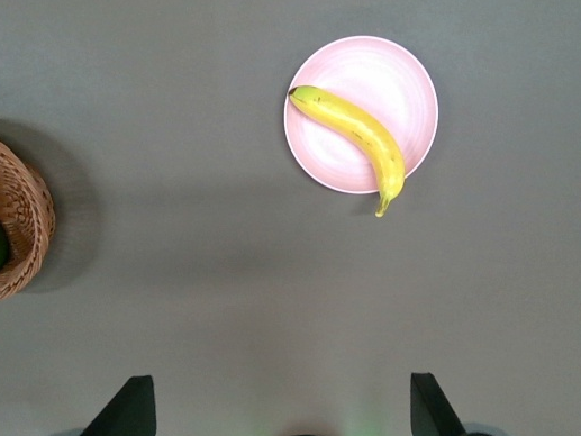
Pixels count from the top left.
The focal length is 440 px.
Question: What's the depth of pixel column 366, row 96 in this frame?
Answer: 56.7 centimetres

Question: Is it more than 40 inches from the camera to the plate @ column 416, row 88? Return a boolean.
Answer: false

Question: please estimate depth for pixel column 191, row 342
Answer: 67.5 centimetres

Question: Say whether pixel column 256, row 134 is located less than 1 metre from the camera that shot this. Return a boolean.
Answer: true

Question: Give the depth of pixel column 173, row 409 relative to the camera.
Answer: 70.7 centimetres

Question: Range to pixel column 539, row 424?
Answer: 67.7 centimetres

